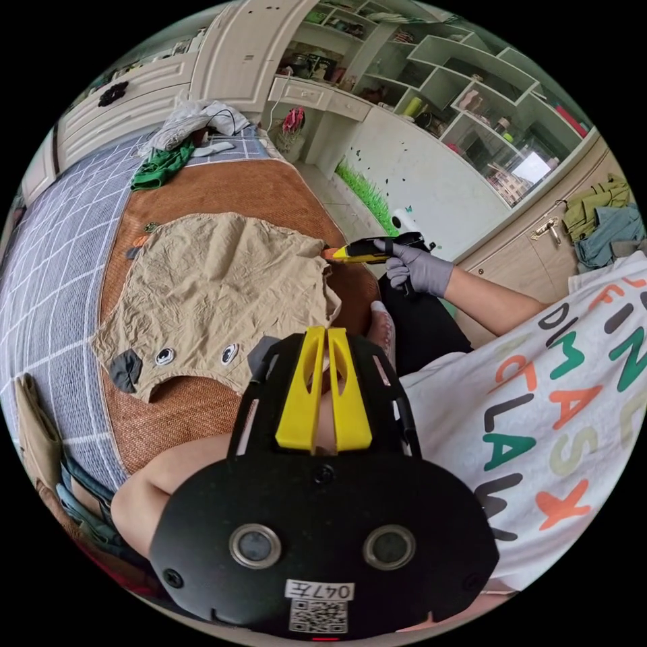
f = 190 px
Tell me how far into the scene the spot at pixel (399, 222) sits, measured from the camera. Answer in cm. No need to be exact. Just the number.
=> 157
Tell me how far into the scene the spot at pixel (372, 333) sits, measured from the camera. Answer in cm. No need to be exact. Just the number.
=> 48
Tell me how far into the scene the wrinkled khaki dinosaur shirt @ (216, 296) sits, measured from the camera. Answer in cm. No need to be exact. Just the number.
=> 42
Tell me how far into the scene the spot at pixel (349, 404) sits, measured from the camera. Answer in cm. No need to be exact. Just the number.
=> 7
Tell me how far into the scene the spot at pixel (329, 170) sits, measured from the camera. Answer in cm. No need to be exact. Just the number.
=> 201
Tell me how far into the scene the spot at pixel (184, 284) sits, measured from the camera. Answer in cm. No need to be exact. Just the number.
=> 40
